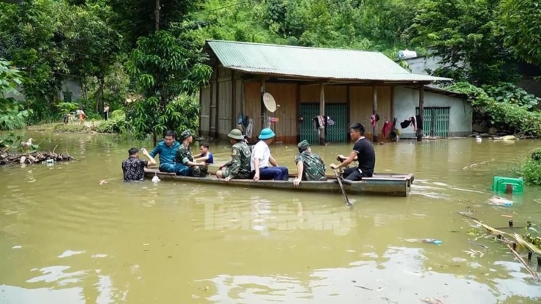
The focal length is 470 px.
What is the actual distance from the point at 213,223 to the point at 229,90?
1361 cm

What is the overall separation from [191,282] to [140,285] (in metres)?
0.47

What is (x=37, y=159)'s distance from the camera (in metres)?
13.0

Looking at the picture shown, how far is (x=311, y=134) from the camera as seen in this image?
66.3 ft

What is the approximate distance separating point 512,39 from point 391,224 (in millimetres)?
5422

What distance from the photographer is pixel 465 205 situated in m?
7.45

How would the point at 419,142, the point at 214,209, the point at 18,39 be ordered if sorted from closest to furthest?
the point at 214,209 < the point at 419,142 < the point at 18,39

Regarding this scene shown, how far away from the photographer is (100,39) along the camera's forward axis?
29047 millimetres

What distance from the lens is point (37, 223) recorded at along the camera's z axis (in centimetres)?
657

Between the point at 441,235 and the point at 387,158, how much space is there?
8462 mm

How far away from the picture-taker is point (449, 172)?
440 inches

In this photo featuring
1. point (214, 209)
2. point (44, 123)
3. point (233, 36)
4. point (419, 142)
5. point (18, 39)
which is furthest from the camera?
point (233, 36)

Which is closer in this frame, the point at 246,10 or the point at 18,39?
the point at 18,39

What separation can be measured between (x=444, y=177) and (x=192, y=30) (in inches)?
390

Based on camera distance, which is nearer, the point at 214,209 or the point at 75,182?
the point at 214,209

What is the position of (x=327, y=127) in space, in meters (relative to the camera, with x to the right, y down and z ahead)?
(2.45, -1.06, 20.39)

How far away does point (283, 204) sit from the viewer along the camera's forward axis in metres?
7.68

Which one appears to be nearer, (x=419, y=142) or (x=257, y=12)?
(x=419, y=142)

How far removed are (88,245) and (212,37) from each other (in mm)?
35586

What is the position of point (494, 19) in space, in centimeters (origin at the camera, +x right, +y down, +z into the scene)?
(1153, -683, 2430)

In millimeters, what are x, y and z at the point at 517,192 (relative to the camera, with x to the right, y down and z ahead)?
(4312, 707, 8227)

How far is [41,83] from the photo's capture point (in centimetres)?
2905

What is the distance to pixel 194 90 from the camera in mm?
14477
